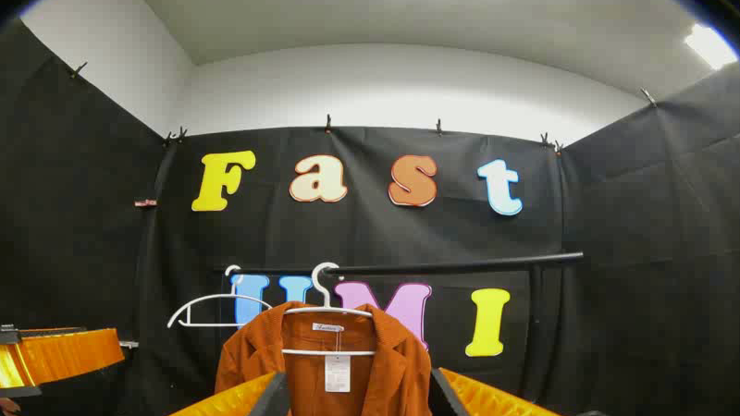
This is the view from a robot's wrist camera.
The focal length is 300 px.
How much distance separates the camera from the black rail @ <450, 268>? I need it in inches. Roughly 15.5 in
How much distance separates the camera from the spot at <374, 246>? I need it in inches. Roughly 42.1 in
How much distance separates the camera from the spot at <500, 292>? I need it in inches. Roughly 38.1 in
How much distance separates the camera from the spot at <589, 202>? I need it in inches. Roughly 40.2 in
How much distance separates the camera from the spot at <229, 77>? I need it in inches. Roughly 75.1 in
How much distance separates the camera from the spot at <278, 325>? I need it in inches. Roughly 18.0 in
